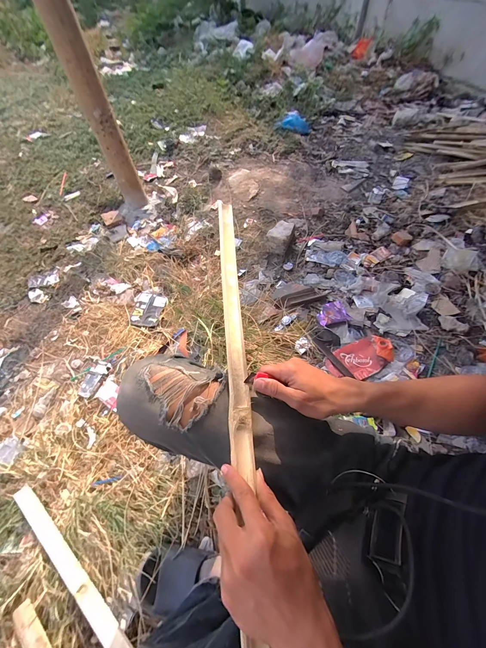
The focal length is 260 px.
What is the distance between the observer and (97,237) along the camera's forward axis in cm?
126.6

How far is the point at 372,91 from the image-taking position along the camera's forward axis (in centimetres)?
175.2

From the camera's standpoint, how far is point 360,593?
0.295 m

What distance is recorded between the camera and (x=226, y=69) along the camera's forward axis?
2.028m

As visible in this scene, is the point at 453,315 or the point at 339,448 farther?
the point at 453,315

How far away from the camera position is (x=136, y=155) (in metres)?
1.669

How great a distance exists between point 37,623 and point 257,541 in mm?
715

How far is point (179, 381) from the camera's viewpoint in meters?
0.349

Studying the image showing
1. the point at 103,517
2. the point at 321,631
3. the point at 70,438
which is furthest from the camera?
the point at 70,438

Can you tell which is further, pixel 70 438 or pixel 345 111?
pixel 345 111

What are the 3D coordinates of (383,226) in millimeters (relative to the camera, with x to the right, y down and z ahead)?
(672, -466, 1242)

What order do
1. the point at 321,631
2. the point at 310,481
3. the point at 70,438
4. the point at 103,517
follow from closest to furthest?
the point at 321,631, the point at 310,481, the point at 103,517, the point at 70,438

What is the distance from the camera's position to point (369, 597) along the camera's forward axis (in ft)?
0.965

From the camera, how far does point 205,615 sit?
1.368ft

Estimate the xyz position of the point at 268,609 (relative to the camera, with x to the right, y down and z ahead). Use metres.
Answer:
(0.022, 0.250, 0.227)

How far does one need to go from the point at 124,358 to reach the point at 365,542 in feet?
2.626

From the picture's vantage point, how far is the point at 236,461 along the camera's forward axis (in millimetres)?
319

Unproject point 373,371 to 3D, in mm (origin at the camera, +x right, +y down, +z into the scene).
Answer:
(430, 156, 858)

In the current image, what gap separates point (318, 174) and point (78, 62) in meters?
1.134

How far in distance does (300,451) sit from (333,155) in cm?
168.1

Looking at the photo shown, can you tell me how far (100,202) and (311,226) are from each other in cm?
110.9

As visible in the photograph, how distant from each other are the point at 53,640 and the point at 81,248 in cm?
128.0

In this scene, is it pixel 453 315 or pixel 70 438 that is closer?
pixel 70 438
